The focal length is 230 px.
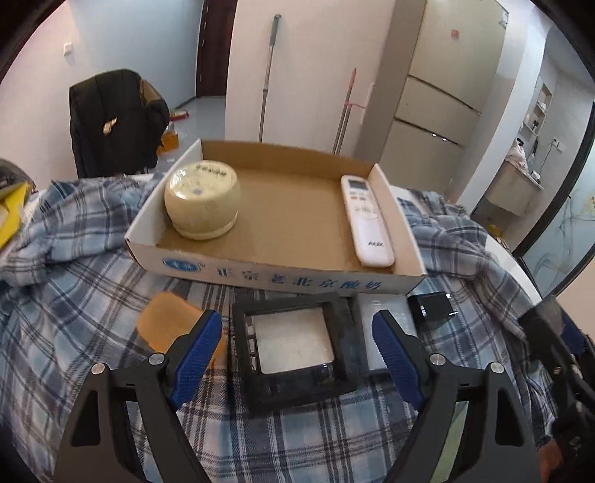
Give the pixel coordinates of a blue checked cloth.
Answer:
[74,297]

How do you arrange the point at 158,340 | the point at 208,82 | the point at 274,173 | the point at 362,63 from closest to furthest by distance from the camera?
the point at 158,340 → the point at 274,173 → the point at 362,63 → the point at 208,82

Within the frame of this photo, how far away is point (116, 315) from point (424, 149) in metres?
1.36

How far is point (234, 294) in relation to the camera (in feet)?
0.58

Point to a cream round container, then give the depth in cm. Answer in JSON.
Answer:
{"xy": [203, 198], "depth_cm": 16.9}

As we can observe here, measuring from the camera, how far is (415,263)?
0.583ft

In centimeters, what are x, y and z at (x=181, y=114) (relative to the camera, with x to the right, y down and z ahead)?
(-150.4, -176.7, 230.6)

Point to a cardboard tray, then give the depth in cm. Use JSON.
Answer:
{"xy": [404, 230], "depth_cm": 20.2}

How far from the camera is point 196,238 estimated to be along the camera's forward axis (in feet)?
0.64

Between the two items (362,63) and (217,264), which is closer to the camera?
(217,264)

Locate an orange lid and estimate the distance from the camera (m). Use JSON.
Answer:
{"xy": [167, 320], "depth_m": 0.132}

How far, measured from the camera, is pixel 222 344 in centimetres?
14.4

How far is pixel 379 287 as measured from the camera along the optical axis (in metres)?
0.17

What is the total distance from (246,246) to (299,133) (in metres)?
1.45

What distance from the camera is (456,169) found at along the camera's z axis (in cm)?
108.9

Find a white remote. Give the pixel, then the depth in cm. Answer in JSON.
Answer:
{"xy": [366, 219], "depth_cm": 23.4}

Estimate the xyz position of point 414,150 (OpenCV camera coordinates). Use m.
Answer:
(0.631, -0.544, 1.033)

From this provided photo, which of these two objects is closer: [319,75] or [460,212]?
[460,212]

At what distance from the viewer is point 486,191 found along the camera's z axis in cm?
128.8

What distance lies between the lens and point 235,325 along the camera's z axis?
0.13m

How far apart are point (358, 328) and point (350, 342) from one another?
1.3 cm

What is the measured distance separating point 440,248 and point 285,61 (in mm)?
1423
